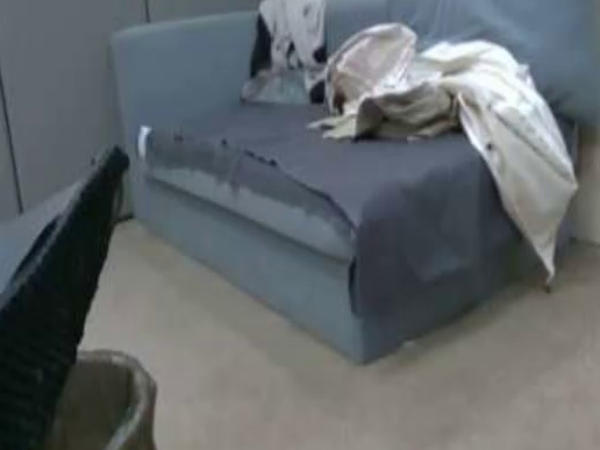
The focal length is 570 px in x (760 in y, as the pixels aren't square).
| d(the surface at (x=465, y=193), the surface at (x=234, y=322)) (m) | 0.59 |
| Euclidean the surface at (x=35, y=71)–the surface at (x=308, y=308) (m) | 1.31 |
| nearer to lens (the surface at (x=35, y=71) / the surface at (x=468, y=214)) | surface at (x=468, y=214) |
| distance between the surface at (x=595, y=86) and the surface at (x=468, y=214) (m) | 0.44 |
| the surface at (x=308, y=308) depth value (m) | 1.22 |
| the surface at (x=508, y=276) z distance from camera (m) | 1.28 |
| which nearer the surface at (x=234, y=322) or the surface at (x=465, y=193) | surface at (x=465, y=193) |
